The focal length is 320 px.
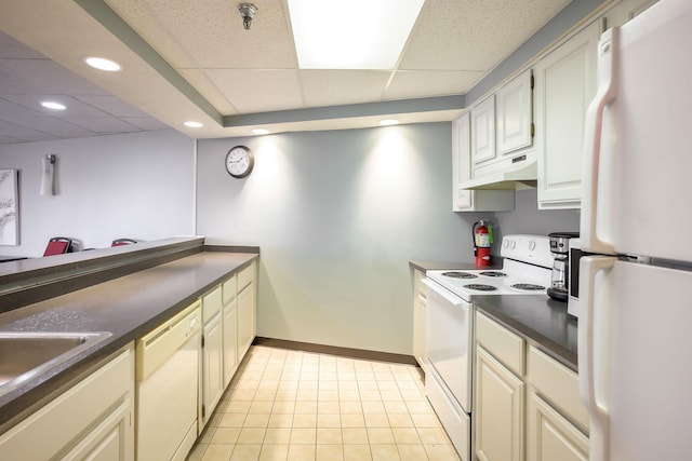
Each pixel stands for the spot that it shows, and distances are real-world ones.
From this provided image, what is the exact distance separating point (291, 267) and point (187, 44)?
6.54 feet

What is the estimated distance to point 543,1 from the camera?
1473 mm

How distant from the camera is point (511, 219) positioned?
2506 millimetres

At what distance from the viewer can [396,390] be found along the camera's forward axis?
2.46 metres

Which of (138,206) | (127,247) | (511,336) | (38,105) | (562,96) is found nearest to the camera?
(511,336)

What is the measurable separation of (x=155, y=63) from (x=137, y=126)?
7.13 feet

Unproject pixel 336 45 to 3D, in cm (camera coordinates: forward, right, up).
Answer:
(197, -6, 112)

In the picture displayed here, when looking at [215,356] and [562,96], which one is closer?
[562,96]

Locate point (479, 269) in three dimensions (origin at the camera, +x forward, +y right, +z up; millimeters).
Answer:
(2479, 1019, -297)

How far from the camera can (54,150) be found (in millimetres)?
4125

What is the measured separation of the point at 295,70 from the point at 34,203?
431cm

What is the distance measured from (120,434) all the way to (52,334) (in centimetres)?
39

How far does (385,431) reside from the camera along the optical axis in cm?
199

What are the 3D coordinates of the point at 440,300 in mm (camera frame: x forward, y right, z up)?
(1985, 579, -430)

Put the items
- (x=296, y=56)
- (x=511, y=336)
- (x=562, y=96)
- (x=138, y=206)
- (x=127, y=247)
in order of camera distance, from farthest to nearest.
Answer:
(x=138, y=206) → (x=127, y=247) → (x=296, y=56) → (x=562, y=96) → (x=511, y=336)

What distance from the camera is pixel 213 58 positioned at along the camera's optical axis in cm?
195

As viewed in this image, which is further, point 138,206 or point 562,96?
point 138,206

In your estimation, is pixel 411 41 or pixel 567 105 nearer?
pixel 567 105

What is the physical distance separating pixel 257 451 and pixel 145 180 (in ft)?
10.6

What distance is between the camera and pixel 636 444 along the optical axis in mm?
606

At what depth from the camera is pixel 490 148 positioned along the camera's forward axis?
219cm

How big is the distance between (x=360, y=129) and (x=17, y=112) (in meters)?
3.33

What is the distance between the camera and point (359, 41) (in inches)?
76.6
